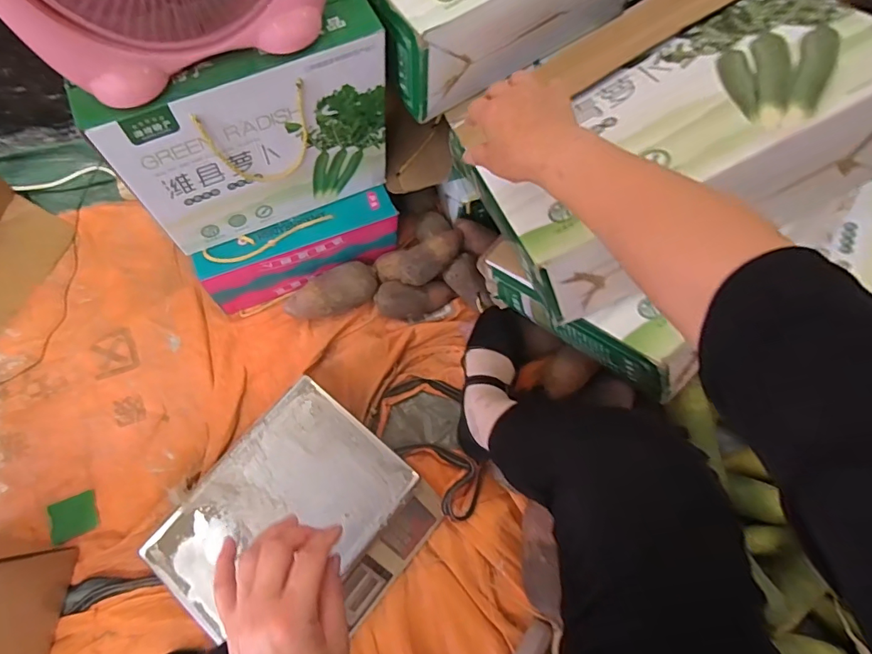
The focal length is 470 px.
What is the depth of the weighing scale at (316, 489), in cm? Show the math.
Opposite edges: (380, 439), (205, 634)
Physical span ~ 38.3 cm
Span in pixels = sqrt((380 - 205)**2 + (634 - 439)**2) = 262 px
Distance = focal length * physical span / span in pixels = 470 * 38.3 / 262 = 68.7 cm
